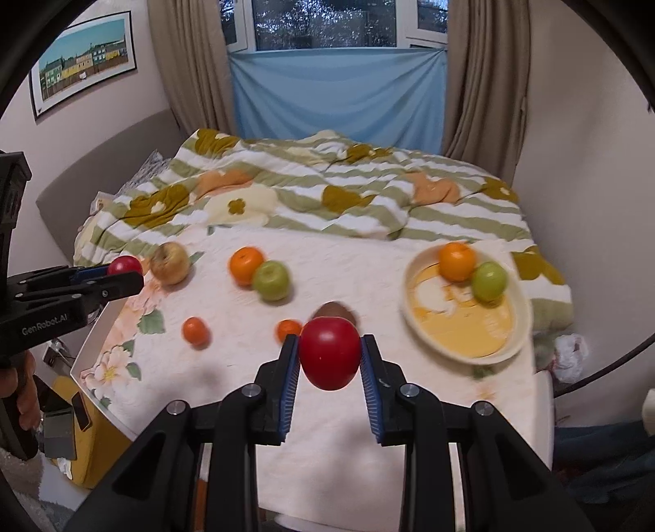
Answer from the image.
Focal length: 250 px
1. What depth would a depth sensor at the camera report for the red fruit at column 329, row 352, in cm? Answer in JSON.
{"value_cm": 10.5}
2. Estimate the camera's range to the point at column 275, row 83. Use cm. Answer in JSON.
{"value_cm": 118.1}
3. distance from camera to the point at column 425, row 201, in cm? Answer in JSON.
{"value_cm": 81.4}
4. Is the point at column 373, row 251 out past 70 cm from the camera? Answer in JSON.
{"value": false}
